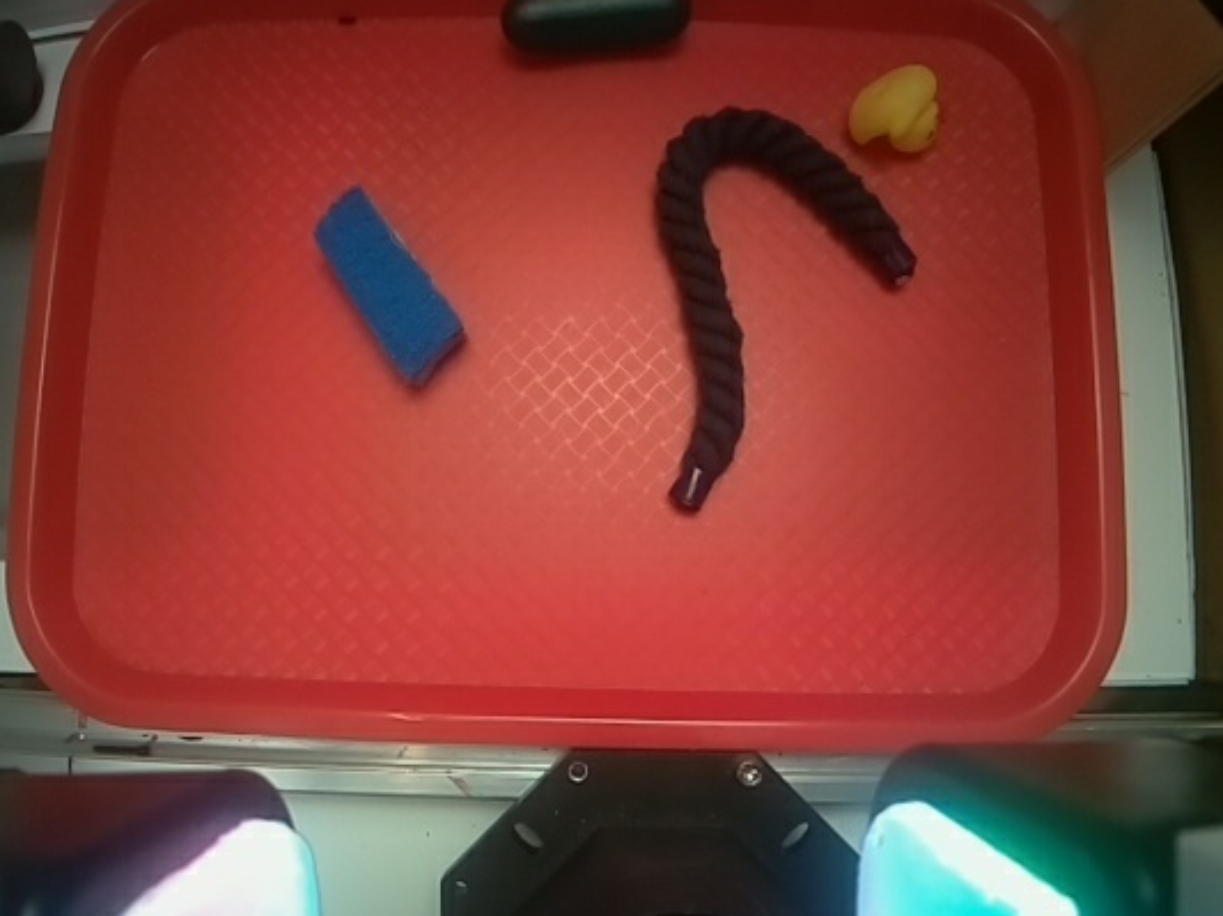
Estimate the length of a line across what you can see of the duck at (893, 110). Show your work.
Physical size ≈ 3.5 cm
Edges: (850, 110), (939, 110)
Size in pixels = 939 - 850 = 89 px
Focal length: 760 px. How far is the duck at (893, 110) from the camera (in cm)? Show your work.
Distance from the camera = focal length × physical size / size in pixels = 760 × 3.5 / 89 = 29.9 cm
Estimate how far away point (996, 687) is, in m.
0.278
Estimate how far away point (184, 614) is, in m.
0.282
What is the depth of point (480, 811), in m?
0.283
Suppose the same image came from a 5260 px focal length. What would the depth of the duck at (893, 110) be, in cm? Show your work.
Distance from the camera = focal length × physical size / size in pixels = 5260 × 3.5 / 89 = 206.9 cm
